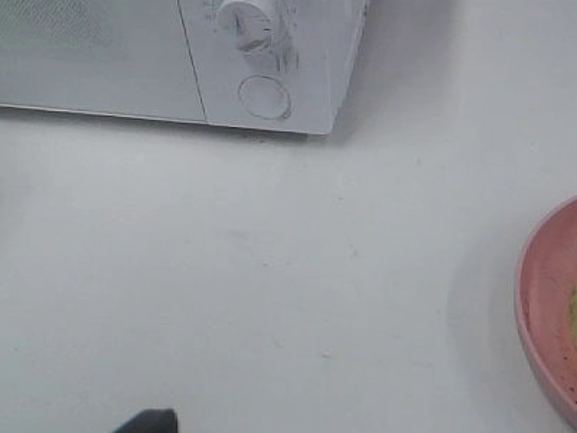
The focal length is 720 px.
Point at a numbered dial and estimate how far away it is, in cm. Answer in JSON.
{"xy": [250, 12], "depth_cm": 43.4}
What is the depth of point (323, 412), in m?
0.40
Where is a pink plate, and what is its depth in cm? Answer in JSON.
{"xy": [554, 251], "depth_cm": 45.2}
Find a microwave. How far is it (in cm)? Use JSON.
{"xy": [218, 41], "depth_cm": 47.1}
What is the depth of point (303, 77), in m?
0.49
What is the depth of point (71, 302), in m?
0.45
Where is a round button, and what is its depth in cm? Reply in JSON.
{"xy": [263, 95], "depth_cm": 50.1}
